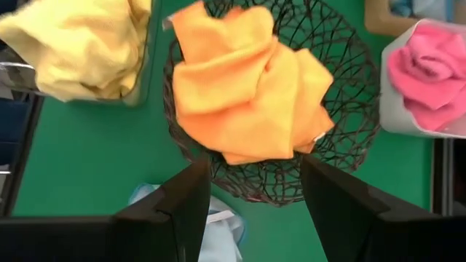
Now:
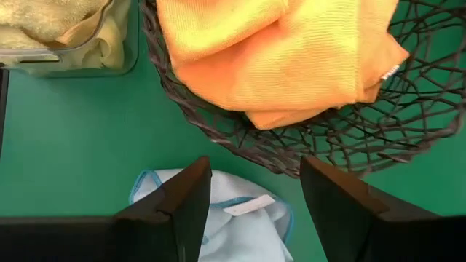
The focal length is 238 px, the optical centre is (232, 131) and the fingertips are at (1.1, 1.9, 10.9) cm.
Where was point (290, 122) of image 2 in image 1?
[249, 162]
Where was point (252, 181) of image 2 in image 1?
[220, 199]
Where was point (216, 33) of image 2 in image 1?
[208, 102]
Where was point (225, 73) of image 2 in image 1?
[211, 127]
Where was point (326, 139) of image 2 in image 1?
[274, 175]
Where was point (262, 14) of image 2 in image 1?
[239, 96]
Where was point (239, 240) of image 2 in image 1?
[206, 242]
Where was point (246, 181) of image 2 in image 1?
[216, 199]
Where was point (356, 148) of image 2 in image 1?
[291, 184]
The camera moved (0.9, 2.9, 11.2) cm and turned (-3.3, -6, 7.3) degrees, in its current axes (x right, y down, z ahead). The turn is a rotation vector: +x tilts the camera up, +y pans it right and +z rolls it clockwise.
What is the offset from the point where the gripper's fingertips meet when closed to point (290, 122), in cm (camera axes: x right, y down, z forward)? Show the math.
In image 1: (249, 162)
Lens distortion: small
With the camera's turn undone = (249, 162) rotated by (3.3, 6, -7.3) degrees = (277, 144)
Parallax in y = 144 − 122 = 22 px
Pixels from centre = 144 − 131 = 13 px
Depth = (focal length × move down − pixels from centre × move ahead) ÷ parallax = (238 × 2.9 − 13 × 11.2) ÷ 22 = (690.2 − 145.6) ÷ 22 = 544.6 ÷ 22 = 24.8 cm
Right of the camera = (x − centre x) × depth ÷ focal length = (290 − 232) × 24.8 ÷ 238 = 6.0 cm
Down from the camera = (y − centre y) × depth ÷ focal length = (122 − 131) × 24.8 ÷ 238 = -0.9 cm
Offset = (right, down, depth) − fingertips = (6.0, -0.9, 24.8) − (1.1, 1.9, 10.9) = (4.9, -2.8, 13.9) cm
Between the fingers? no
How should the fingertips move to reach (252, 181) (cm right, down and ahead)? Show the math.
In image 1: (220, 199)
Lens distortion: small
With the camera's turn undone = (220, 199) rotated by (3.3, 6, -7.3) degrees = (253, 184)
Parallax in y = 184 − 181 = 3 px, too small to triangulate
Estimated depth ≈ 29.2 cm
Right of the camera = (x − centre x) × depth ÷ focal length = (252 − 232) × 29.2 ÷ 238 = 2.5 cm
Down from the camera = (y − centre y) × depth ÷ focal length = (181 − 131) × 29.2 ÷ 238 = 6.1 cm
Offset = (right, down, depth) − fingertips = (2.5, 6.1, 29.2) − (1.1, 1.9, 10.9) = (1.4, 4.2, 18.3) cm
Between the fingers? no
